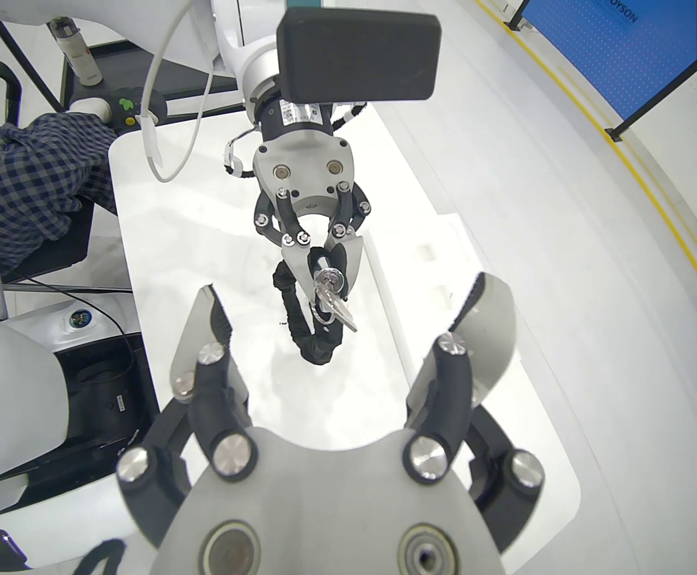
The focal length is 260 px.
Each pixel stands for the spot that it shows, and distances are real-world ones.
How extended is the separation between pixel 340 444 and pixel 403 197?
1.591ft

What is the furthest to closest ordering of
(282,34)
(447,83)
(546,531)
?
(447,83) > (546,531) > (282,34)

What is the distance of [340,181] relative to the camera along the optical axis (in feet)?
0.629

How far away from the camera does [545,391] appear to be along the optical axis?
1.099 m

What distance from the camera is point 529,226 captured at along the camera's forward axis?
55.49 inches

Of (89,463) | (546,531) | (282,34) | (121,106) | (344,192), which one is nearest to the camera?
(282,34)

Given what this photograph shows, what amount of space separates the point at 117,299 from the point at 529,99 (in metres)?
2.771

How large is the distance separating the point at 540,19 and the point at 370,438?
3.558m

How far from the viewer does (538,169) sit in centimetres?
158.4

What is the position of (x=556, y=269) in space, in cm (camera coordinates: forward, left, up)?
(134.6, -120.2, 4.4)

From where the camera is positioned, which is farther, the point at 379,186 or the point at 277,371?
the point at 379,186

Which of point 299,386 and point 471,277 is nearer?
point 299,386

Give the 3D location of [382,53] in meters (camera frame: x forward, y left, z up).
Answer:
(0.102, -0.019, 0.093)

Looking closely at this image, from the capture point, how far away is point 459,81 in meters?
1.739

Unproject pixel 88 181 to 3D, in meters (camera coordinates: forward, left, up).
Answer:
(0.571, 0.582, 0.224)

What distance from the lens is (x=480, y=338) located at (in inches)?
3.30

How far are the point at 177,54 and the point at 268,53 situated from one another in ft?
0.355

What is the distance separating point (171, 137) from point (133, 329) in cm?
46.9

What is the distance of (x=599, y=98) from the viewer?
6.557 ft

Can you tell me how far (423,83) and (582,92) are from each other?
3247 millimetres

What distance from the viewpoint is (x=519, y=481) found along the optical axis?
2.36 inches

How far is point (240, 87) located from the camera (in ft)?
0.659
